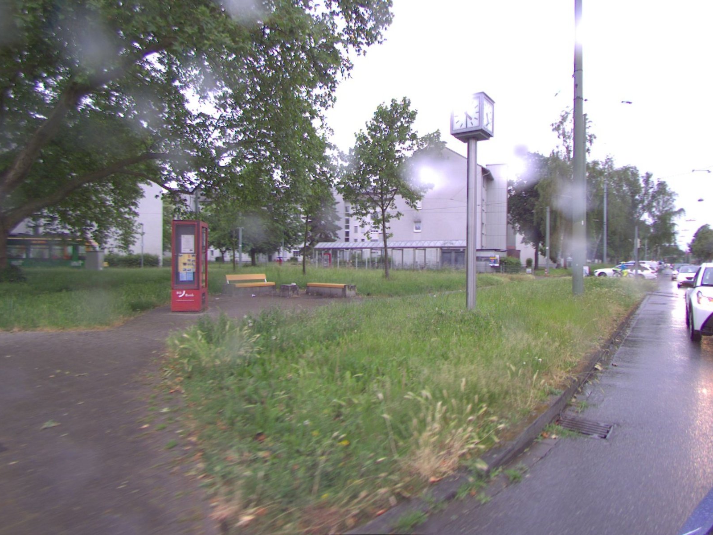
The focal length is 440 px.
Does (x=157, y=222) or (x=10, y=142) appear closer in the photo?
(x=10, y=142)

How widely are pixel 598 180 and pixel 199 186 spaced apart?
50064mm

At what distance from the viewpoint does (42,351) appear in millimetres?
6858

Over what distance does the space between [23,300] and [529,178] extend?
52.4 metres

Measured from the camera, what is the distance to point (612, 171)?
208 ft

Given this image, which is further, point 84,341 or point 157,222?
point 157,222

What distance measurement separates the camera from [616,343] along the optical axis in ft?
26.8

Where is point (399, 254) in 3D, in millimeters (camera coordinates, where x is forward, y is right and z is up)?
(52731, 5170, 1501)

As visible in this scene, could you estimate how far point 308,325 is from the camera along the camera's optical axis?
7.17m

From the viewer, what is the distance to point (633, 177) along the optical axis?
62.2 m

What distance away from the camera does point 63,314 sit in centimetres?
898

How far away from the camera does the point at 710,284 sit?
8.40 m

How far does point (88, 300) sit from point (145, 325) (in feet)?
5.93

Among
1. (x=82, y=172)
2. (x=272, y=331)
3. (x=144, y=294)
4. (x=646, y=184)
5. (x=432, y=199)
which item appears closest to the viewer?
(x=272, y=331)

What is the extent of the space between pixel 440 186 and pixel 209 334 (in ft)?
153

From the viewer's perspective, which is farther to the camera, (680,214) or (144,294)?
(680,214)

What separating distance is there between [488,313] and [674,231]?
7368cm

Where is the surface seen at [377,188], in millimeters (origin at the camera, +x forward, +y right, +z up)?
(24970, 1224, 4314)

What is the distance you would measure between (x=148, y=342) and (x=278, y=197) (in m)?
12.8

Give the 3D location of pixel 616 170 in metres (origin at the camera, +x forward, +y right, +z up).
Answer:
(60.55, 36.69, 13.10)

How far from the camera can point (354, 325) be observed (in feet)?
24.4

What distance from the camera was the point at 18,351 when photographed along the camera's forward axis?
22.2 ft

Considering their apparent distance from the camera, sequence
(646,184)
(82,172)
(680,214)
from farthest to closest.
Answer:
(680,214), (646,184), (82,172)
